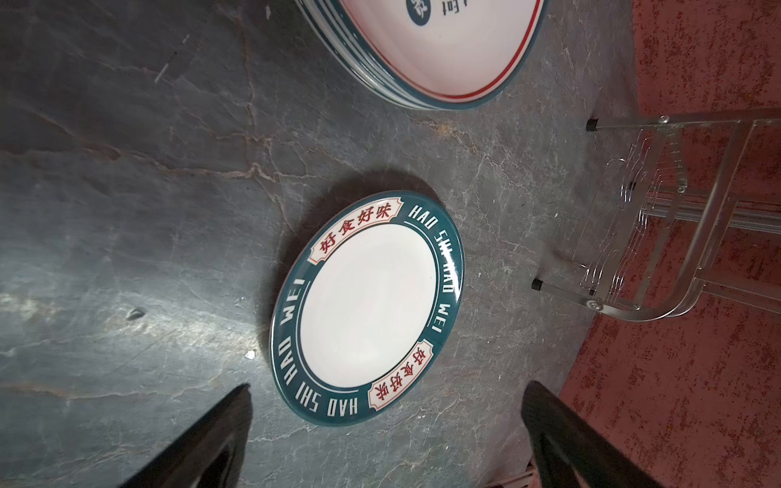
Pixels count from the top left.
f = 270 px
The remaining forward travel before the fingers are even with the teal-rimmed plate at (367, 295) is 113 mm.
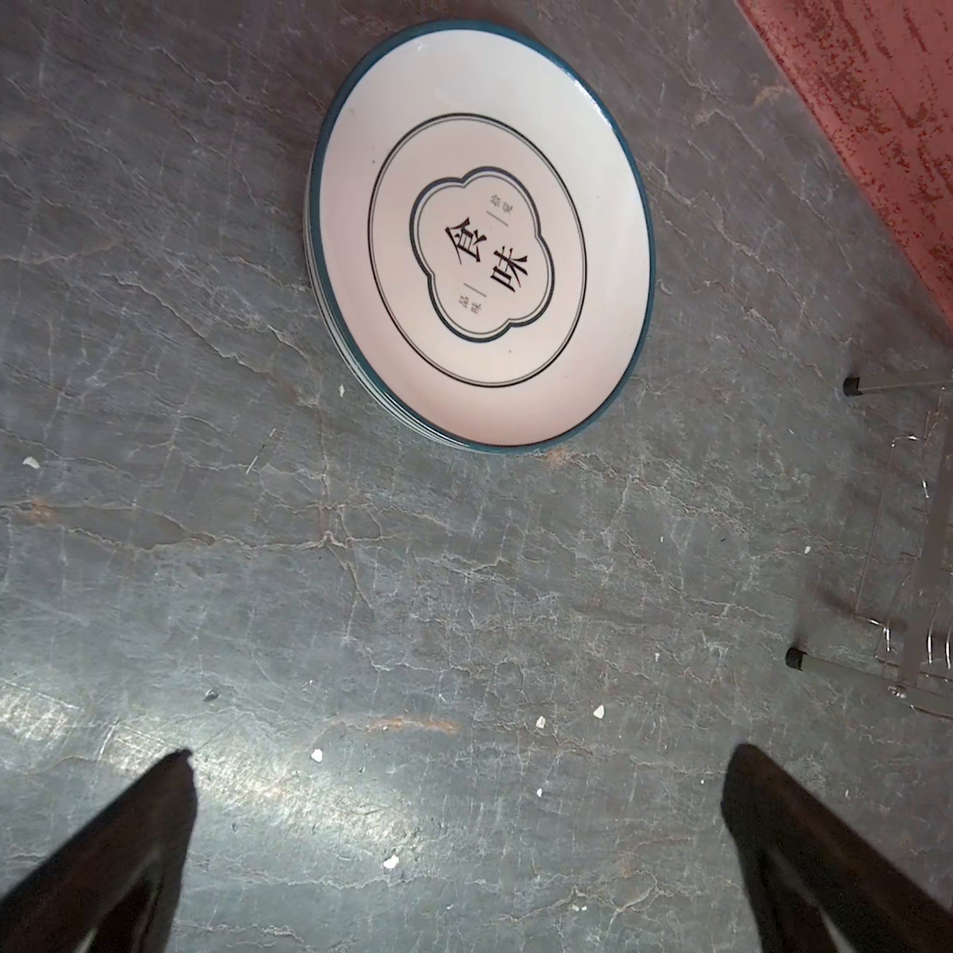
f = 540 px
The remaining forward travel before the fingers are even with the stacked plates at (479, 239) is 259 mm.
